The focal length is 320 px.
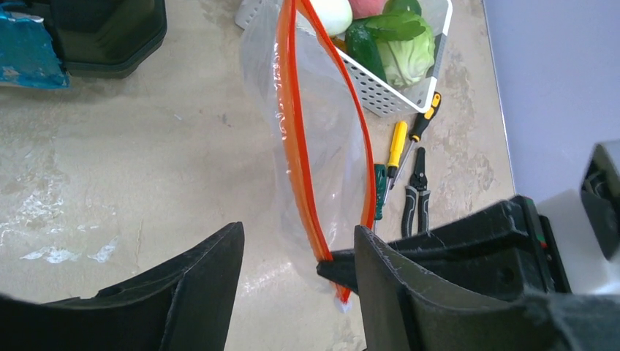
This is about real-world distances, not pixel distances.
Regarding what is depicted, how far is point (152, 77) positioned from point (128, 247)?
0.18 metres

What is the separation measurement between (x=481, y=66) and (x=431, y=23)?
9.30 inches

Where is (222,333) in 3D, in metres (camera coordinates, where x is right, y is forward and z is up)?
(-0.033, 0.112, -0.056)

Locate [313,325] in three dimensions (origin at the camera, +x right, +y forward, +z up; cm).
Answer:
(-0.1, 43.3, -20.4)

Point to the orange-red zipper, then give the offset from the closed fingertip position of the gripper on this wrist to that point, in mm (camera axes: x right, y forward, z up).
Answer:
[300, 139], offset (0, 17, 44)

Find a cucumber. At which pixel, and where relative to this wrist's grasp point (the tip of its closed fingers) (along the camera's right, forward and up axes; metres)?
[362, 47], offset (0.065, 0.231, 0.180)

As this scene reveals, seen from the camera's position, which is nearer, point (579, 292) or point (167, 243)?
point (579, 292)

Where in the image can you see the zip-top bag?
(322,145)

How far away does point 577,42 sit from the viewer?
0.62 metres

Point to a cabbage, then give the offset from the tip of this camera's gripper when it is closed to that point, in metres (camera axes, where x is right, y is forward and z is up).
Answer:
[406,54], offset (0.133, 0.280, 0.191)

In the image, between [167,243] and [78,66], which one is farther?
[167,243]

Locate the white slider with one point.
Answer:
(342, 303)

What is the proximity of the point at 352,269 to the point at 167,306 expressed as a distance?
0.483 ft

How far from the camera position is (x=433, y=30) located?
0.50 meters

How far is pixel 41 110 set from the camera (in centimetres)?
29.5

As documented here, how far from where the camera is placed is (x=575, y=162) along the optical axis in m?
0.67

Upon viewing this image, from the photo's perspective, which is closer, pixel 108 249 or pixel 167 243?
pixel 108 249

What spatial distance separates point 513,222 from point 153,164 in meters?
0.33

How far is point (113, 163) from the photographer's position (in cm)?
32.4

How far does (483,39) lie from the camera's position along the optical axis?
0.69 meters

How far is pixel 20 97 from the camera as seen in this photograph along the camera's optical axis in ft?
0.95

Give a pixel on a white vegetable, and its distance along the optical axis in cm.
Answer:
[332,14], 35.3 cm

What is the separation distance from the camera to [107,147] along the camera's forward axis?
32.1 centimetres
